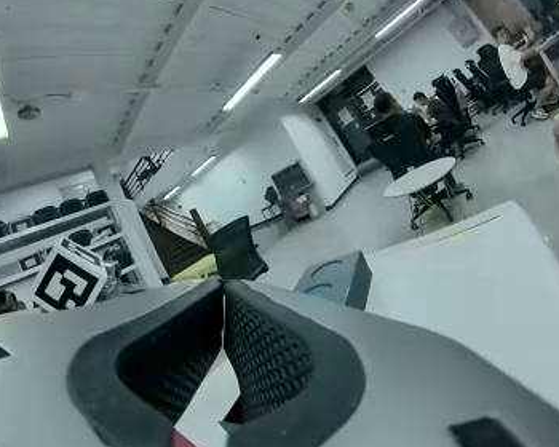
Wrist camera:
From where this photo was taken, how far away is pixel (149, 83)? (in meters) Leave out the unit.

2.2

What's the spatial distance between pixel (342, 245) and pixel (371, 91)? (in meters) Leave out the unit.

3.9

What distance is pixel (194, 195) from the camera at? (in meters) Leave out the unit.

4.9

